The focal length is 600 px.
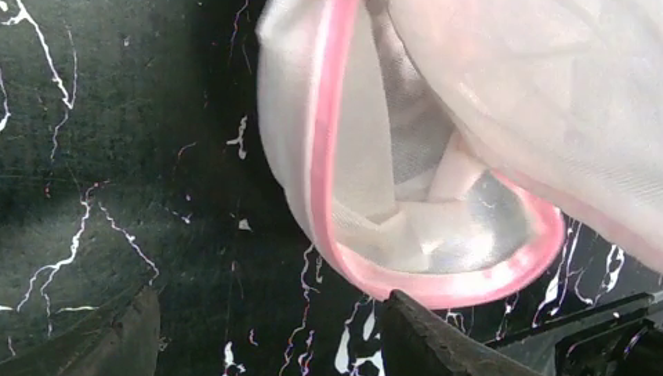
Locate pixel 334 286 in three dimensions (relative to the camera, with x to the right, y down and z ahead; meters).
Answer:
(0.001, 0.046, 0.275)

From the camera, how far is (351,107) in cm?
21.6

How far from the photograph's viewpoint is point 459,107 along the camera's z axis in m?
0.200

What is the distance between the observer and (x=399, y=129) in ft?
0.763

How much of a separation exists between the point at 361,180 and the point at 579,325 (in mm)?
294

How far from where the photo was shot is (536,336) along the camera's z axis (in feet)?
1.348

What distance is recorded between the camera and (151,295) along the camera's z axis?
0.471 feet

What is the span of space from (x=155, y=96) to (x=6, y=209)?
5.9cm

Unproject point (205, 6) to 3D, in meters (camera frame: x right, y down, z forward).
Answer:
(-0.042, -0.060, 0.198)

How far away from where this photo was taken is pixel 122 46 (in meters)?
0.184

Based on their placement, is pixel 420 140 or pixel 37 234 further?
pixel 420 140

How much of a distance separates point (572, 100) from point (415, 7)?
54mm

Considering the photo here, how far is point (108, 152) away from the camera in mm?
190

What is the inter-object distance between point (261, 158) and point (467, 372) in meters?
0.152

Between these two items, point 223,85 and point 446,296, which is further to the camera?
point 446,296

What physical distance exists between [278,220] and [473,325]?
17.0cm

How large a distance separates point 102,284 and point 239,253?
0.181ft

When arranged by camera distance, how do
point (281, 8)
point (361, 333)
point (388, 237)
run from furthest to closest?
point (361, 333), point (388, 237), point (281, 8)

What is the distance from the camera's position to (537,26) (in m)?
0.176

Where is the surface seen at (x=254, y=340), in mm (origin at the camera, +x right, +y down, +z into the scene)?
(-33, 66, 253)

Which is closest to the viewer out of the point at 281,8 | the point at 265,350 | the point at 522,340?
the point at 281,8

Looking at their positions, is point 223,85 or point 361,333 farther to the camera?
point 361,333

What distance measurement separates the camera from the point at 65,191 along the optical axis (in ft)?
0.606
